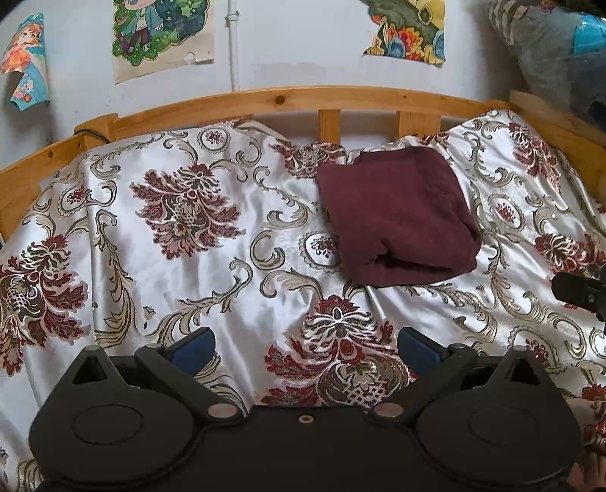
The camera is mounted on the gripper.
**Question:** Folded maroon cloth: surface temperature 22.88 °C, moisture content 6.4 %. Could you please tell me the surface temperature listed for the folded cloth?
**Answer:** The listed surface temperature is 22.88 °C.

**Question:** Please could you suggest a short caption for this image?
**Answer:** Folded maroon cloth on a patterned cover

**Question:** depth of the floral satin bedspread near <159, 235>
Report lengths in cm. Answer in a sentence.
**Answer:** The distance between the camera and the floral satin bedspread near <159, 235> comes out to 31.0 cm.

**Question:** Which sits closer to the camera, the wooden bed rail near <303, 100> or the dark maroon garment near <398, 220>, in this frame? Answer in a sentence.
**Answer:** In the depth comparison of the wooden bed rail near <303, 100> and the dark maroon garment near <398, 220>, the closer one is the dark maroon garment.

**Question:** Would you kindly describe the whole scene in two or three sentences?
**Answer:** A black gripper with blue-grey pads reaches in from the bottom of the view, facing a shiny white cover with burgundy and beige ornamental patterns. A folded dark maroon fabric item rests on the cover, near a curved wooden rail. Behind the rail is a pale wall with colourful pictures on it, and a plastic-wrapped bundle sits in the upper right corner.

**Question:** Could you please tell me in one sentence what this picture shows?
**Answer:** A folded dark maroon cloth lies on a shiny patterned cover in front of a curved wooden rail, with a black gripper in the foreground.

